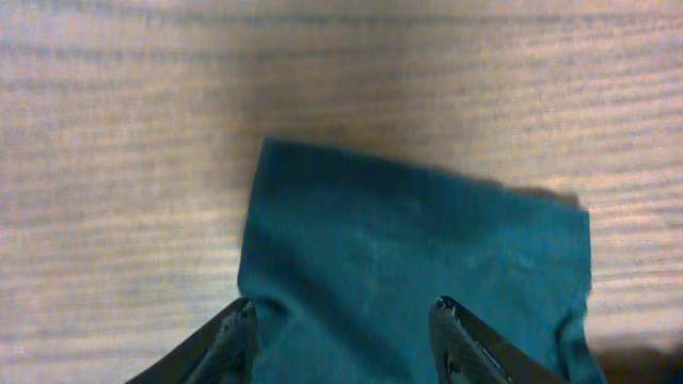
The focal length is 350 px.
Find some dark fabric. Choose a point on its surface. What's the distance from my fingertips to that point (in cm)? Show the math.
Where the fingertips would meet: pixel (340, 315), depth ≈ 9.5 cm
Dark fabric: pixel (378, 235), depth ≈ 13.9 cm
Ahead = object depth − fingertip depth = 13.9 − 9.5 = 4.4 cm
Right of the fingertips ≈ 1.5 cm
Down from the fingertips ≈ -1.7 cm
Straight-line distance = √(ahead² + right² + down²) = √(4.4² + 1.5² + (-1.7)²) = 4.9 cm
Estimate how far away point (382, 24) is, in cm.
13.0
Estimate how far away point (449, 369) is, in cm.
8.2
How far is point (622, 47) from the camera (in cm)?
13.3
